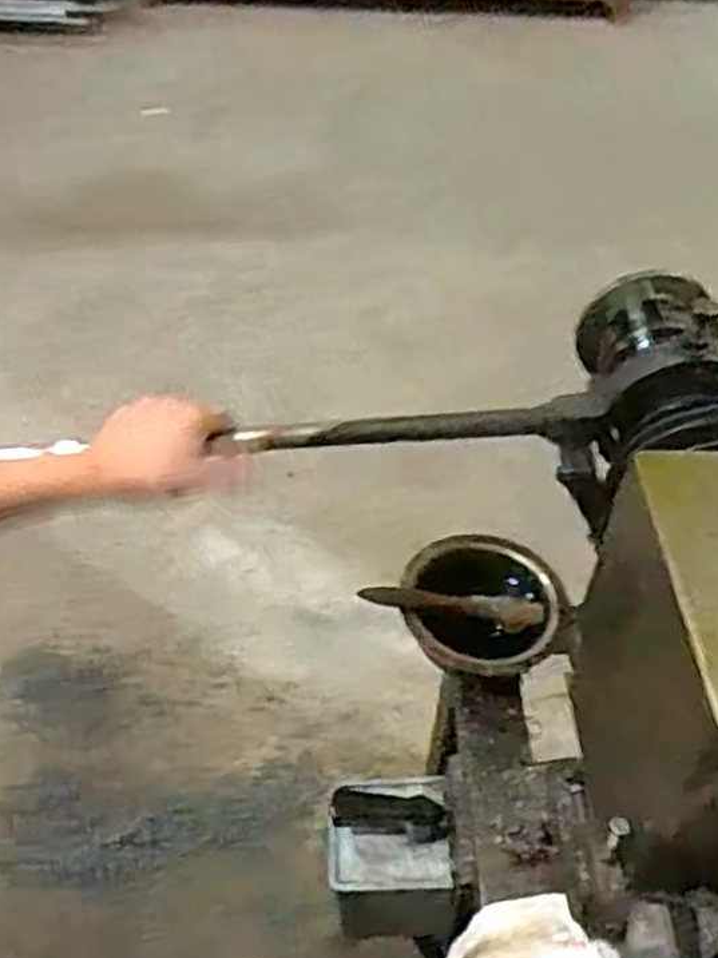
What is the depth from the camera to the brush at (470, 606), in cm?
73.2
